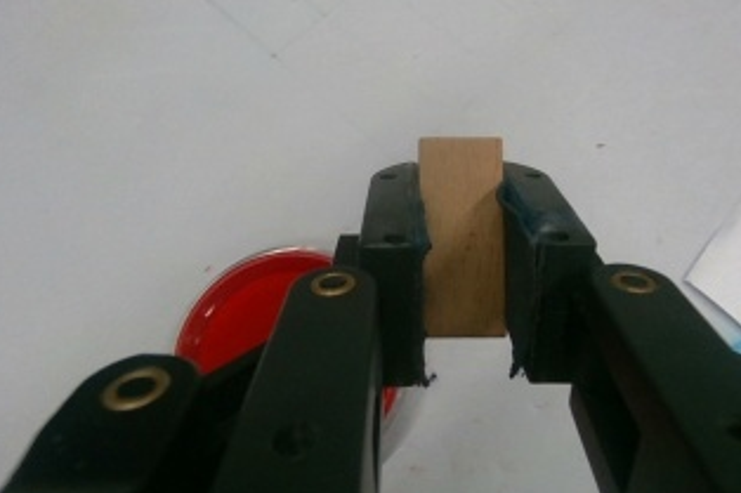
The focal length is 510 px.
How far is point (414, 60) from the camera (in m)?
0.221
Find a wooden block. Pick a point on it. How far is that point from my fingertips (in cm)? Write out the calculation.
Where the fingertips would meet: pixel (452, 218), depth: about 10.8 cm
Wooden block: pixel (458, 161), depth: about 10.1 cm
Forward = object depth - fingertip depth = 10.1 - 10.8 = -0.7 cm
Right of the fingertips: about 0.1 cm
Down from the fingertips: about -1.1 cm
Straight-line distance = sqrt(forward^2 + right^2 + down^2) = sqrt((-0.7)^2 + 0.1^2 + (-1.1)^2) = 1.3 cm
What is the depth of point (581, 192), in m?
0.203
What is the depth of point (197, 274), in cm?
19.4
